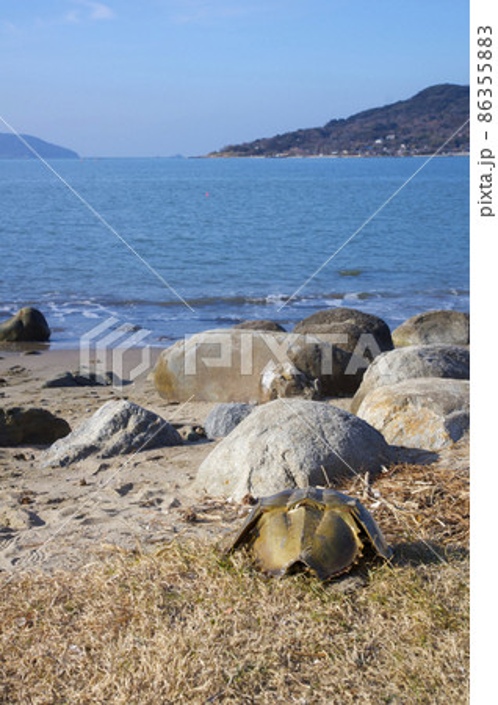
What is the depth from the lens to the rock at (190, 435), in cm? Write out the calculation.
Edges: (179, 433), (205, 433)
Physical size across the line of sight ≈ 22.7 cm
Size in pixels = 205 - 179 = 26 px
Focal length ≈ 800 px
Distance = focal length · physical size / size in pixels = 800 · 22.7 / 26 = 698.5 cm
